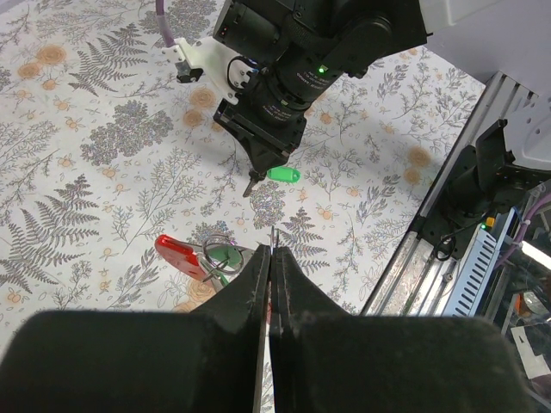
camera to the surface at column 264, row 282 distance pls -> About 10 centimetres from the camera.
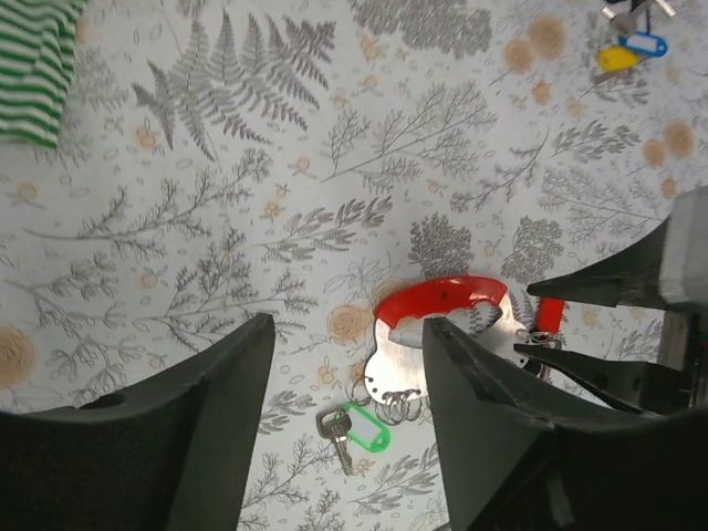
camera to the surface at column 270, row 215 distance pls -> About 31 centimetres from the camera.
